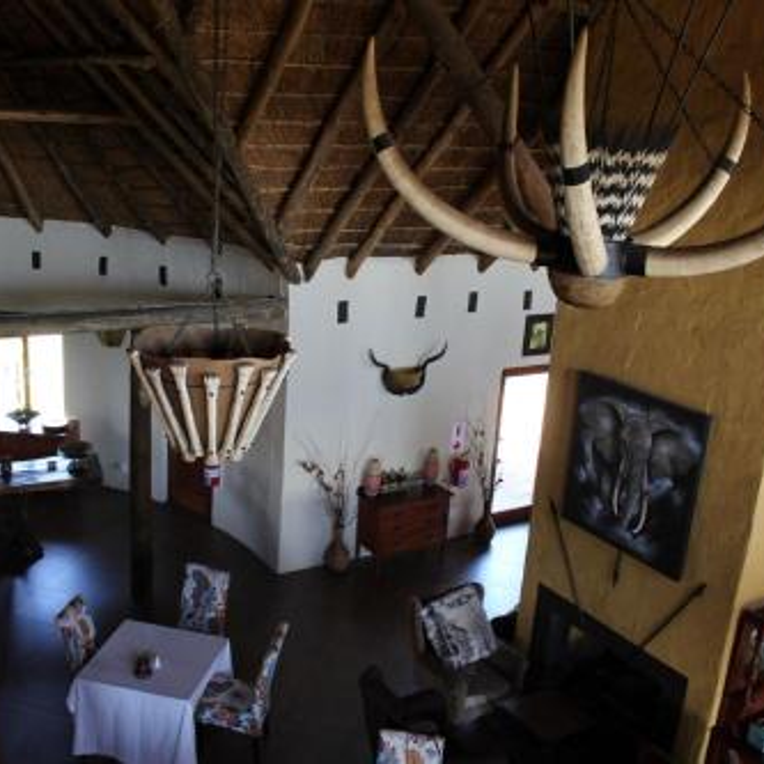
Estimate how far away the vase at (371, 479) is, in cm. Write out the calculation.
Edge pixels: (375, 457), (370, 497)
Actual size: about 40.8 cm
Size in the image = sqrt((375 - 370)^2 + (497 - 457)^2) = 40 px
Focal length: about 910 px
Distance = focal length * actual size / size in the image = 910 * 40.8 / 40 = 928.2 cm
